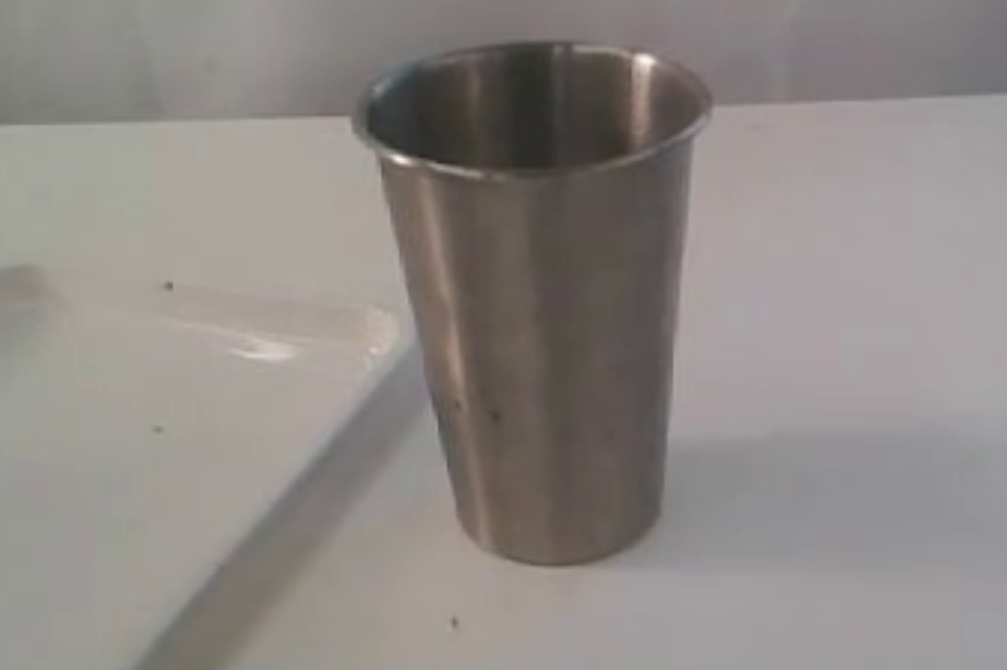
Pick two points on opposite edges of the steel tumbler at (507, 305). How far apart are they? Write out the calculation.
Physical span ≈ 13.6 cm
Edge pixels: (478, 542), (541, 43)
Apparent span = √((541 - 478)² + (542 - 43)²) = 503 px
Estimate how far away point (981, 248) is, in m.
0.583
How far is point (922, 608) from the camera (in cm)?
39.7
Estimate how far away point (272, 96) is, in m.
0.737
